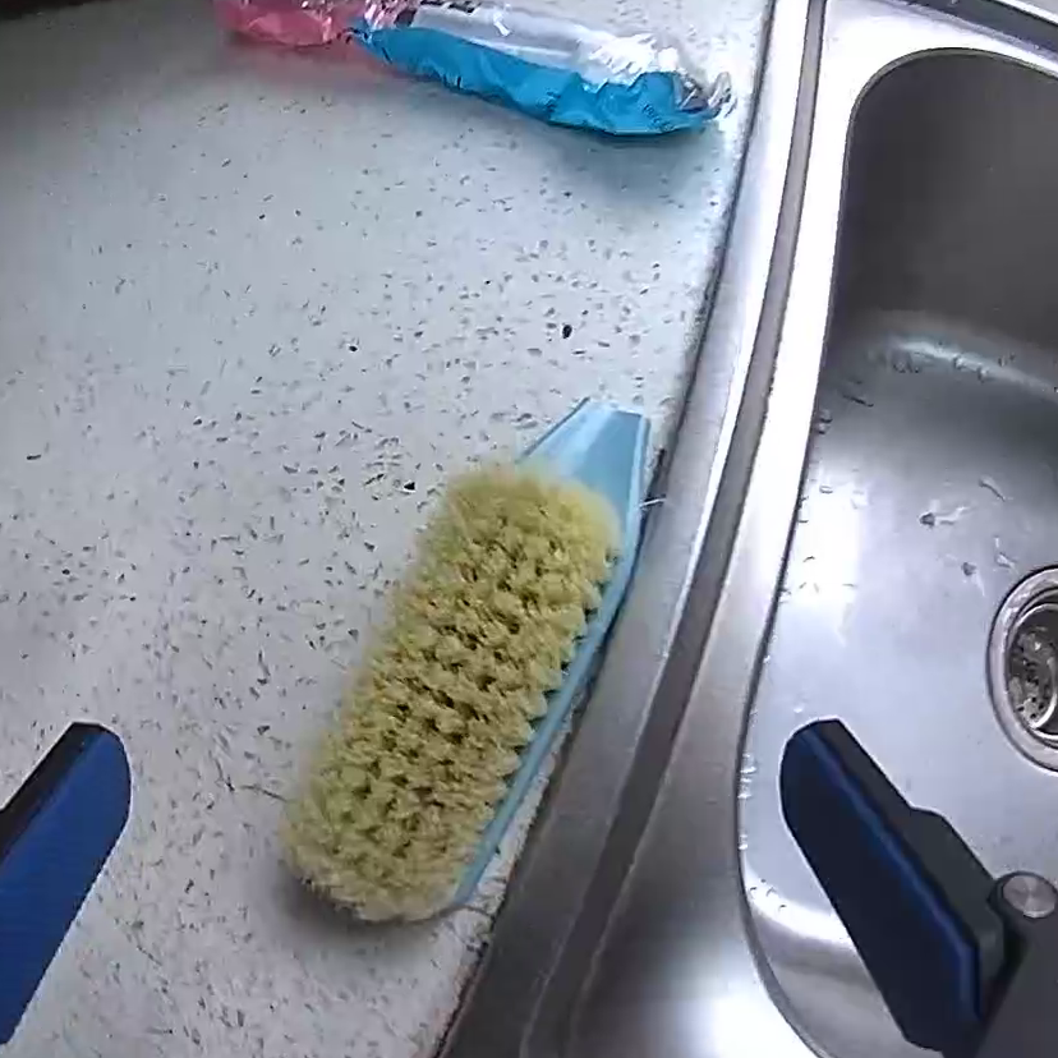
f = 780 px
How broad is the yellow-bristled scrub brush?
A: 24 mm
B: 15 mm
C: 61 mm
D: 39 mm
D
